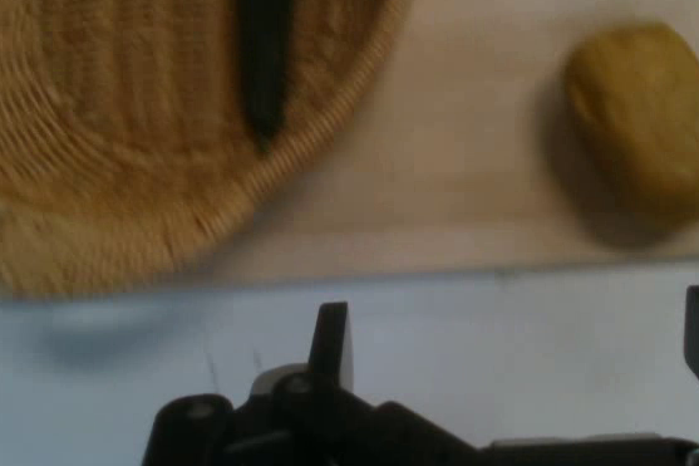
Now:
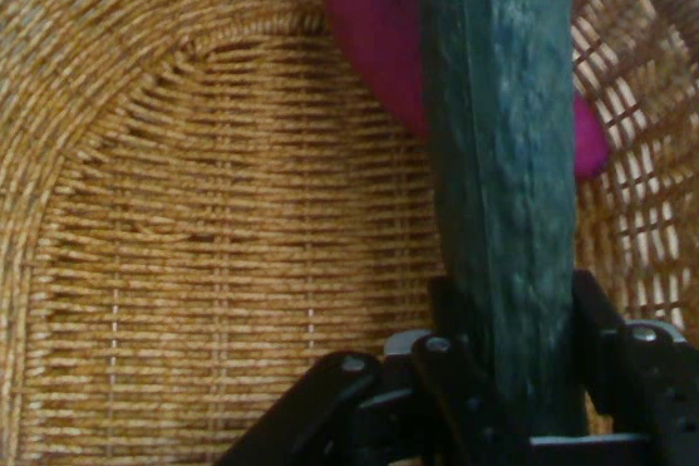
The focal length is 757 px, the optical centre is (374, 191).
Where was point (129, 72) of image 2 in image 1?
out of view
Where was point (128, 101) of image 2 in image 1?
out of view
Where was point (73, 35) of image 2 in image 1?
out of view
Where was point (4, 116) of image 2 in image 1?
out of view
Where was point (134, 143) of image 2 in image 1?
out of view
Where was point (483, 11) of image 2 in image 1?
out of view
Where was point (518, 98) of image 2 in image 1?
out of view
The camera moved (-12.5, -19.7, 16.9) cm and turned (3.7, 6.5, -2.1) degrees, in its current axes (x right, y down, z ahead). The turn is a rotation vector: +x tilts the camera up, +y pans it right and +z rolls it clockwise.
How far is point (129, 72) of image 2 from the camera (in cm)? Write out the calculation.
In image 1: out of view, so can't triangulate
Estimated depth ≈ 26.2 cm
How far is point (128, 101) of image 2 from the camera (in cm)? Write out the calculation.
In image 1: out of view, so can't triangulate
Estimated depth ≈ 25.9 cm
